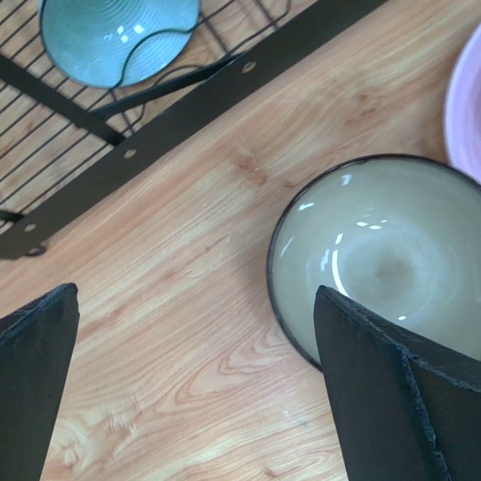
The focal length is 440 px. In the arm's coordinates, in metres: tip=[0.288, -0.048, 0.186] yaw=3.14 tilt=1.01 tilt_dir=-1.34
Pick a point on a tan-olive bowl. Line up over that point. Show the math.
Tan-olive bowl: at (397, 258)
Where the gripper would land: (280, 293)
Error right in the image ≈ 0.077 m
Error up in the image ≈ 0.023 m
Image right, in the arm's axes = (cos(yaw), sin(yaw)) = (cos(3.14), sin(3.14)) = (-1.000, 0.002)
Image up, in the arm's axes = (-sin(yaw), cos(yaw)) = (-0.002, -1.000)
Move = error right * image right + error up * image up = 0.077 * (-1.000, 0.002) + 0.023 * (-0.002, -1.000) = (-0.077, -0.023) m
Target = tip + move = (0.288, -0.048) + (-0.077, -0.023) = (0.211, -0.071) m
Length of the move = sqrt((-0.077)^2 + (-0.023)^2) = 0.080 m
Lined up before the move (within 0.02 m)? 0.080 >= 0.02, so no
